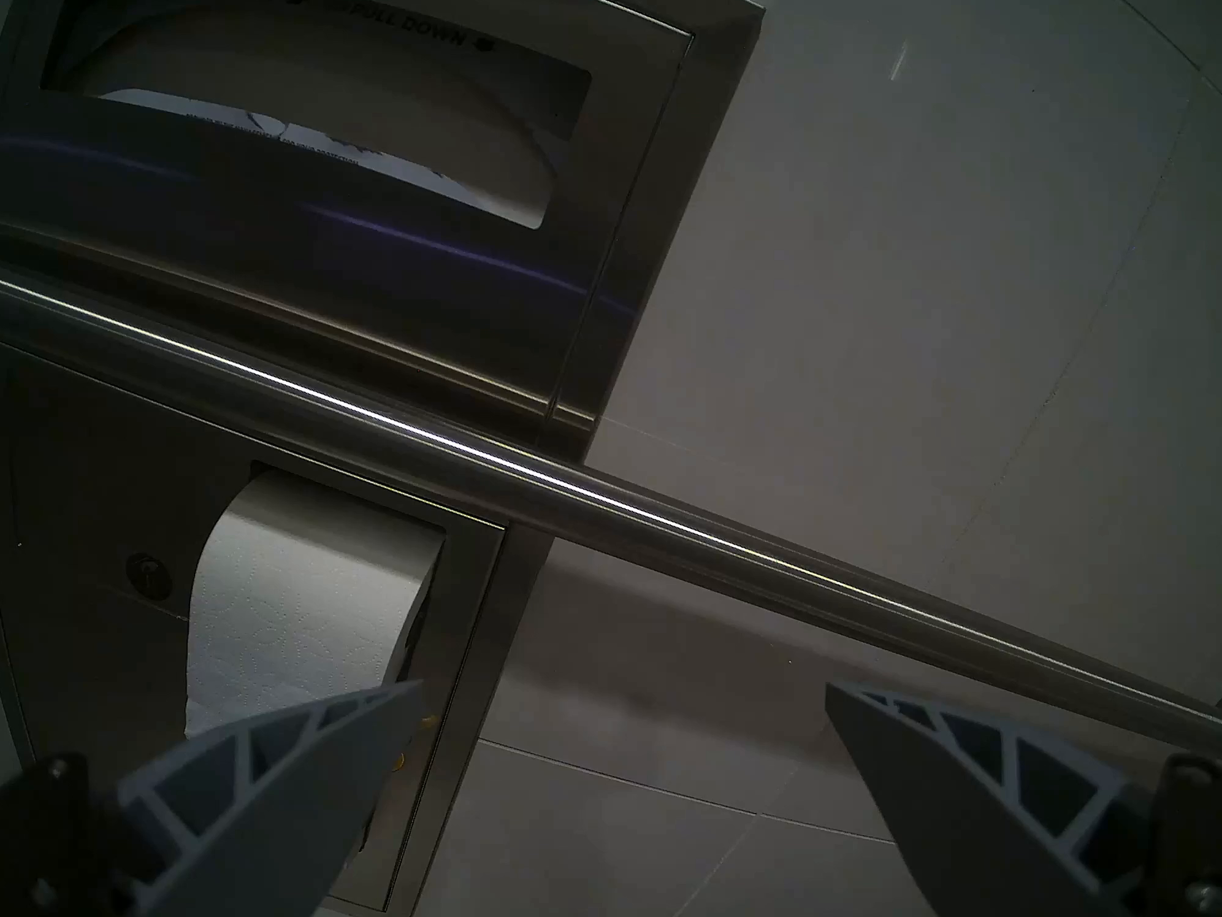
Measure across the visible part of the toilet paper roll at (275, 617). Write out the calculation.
Real size ~ 12.7 cm
Endpoints: (193, 589), (403, 661)
Size in pixels = sqrt((403 - 193)**2 + (661 - 589)**2) = 222 px
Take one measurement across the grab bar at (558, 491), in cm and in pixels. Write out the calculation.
Real size ~ 3.4 cm
Endpoints: (544, 531), (568, 464)
Size in pixels = sqrt((568 - 544)**2 + (531 - 464)**2) = 71 px
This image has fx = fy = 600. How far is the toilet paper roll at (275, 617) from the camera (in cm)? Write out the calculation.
Distance from the camera = focal length * real size / size in pixels = 600 * 12.7 / 222 = 34.3 cm
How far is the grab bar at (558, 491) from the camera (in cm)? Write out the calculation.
Distance from the camera = focal length * real size / size in pixels = 600 * 3.4 / 71 = 28.7 cm
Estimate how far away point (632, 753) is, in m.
0.448
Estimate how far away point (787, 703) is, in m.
0.428
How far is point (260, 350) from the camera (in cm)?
33.0
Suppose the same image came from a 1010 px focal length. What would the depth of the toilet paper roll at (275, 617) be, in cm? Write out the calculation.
Distance from the camera = focal length * real size / size in pixels = 1010 * 12.7 / 222 = 57.8 cm
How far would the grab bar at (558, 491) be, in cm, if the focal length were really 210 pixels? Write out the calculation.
Distance from the camera = focal length * real size / size in pixels = 210 * 3.4 / 71 = 10.1 cm
